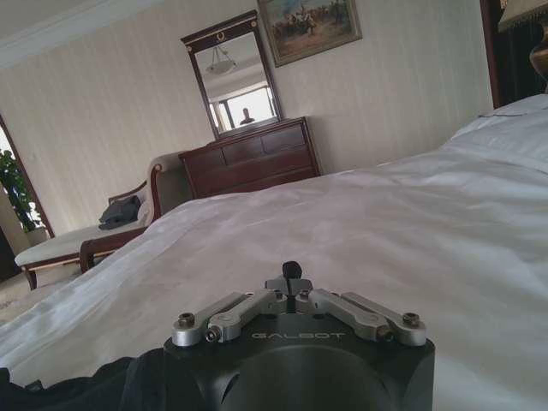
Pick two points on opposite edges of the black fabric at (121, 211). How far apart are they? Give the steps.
True span ≈ 41.5 cm
Edge pixels: (99, 219), (140, 206)
Span in pixels = √((140 - 99)² + (219 - 206)²) = 43 px
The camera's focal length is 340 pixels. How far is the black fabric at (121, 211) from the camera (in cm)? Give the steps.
Distance = focal length · true span / span in pixels = 340 · 41.5 / 43 = 328.1 cm
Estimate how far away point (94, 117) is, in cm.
350.6
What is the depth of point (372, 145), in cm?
312.1
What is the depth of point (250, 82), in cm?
312.3
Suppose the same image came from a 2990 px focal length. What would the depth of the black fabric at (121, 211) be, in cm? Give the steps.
Distance = focal length · true span / span in pixels = 2990 · 41.5 / 43 = 2885.7 cm
